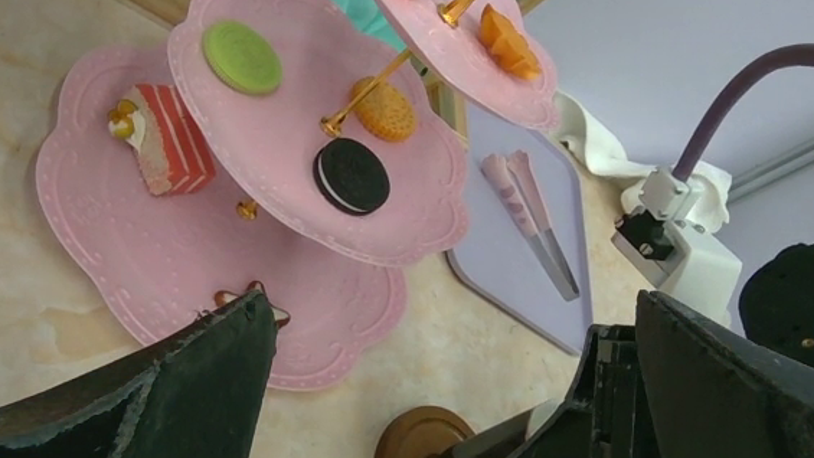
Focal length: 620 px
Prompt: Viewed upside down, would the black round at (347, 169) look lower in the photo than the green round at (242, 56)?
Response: no

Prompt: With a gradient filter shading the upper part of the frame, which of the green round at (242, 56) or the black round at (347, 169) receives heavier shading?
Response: the green round

